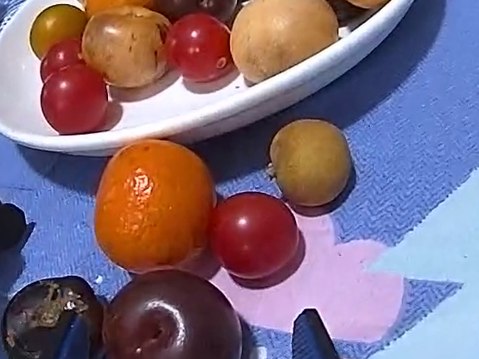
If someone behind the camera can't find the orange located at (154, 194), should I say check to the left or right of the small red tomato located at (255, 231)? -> left
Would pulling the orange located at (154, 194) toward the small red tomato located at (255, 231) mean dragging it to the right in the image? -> yes
